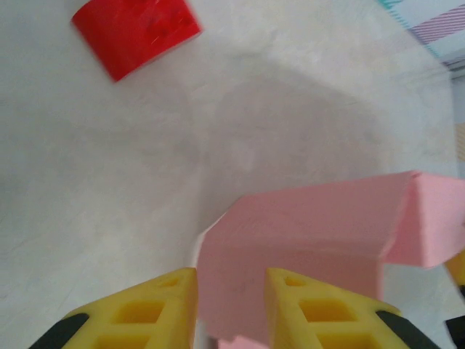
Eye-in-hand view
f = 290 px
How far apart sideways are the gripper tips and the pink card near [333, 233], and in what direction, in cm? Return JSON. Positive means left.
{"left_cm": -3.8}
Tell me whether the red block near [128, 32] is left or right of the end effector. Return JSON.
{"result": "left"}
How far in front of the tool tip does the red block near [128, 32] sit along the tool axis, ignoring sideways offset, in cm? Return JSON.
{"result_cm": 7.6}
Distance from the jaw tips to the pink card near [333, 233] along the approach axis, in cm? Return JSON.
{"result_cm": 1.6}
